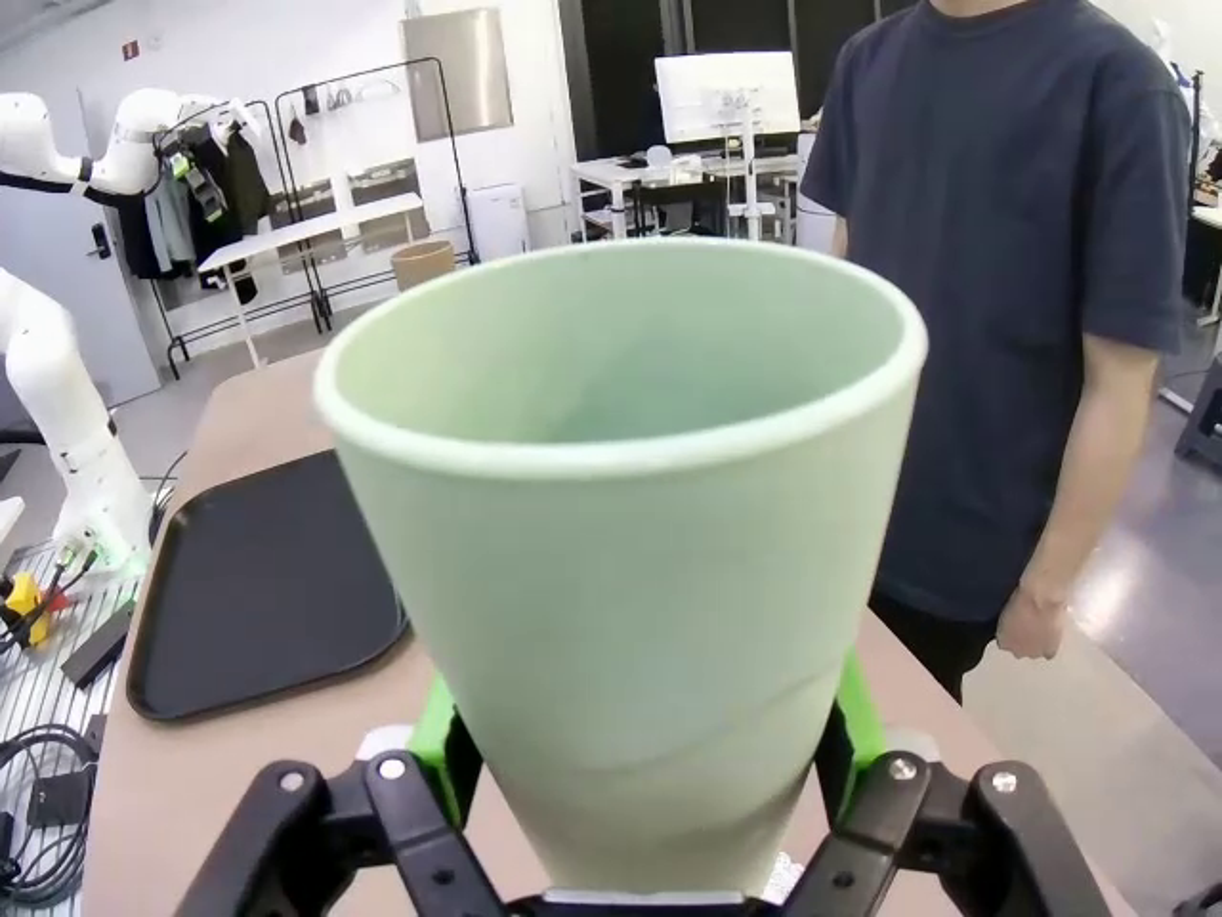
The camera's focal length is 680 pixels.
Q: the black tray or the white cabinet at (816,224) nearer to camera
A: the black tray
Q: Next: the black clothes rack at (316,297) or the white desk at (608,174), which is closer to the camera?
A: the white desk
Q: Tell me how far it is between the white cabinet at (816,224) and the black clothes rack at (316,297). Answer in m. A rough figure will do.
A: 2.81 m
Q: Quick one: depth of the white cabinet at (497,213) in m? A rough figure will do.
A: 3.96 m
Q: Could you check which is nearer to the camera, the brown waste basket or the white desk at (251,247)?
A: the brown waste basket
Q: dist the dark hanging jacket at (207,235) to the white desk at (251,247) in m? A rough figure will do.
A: 0.67 m
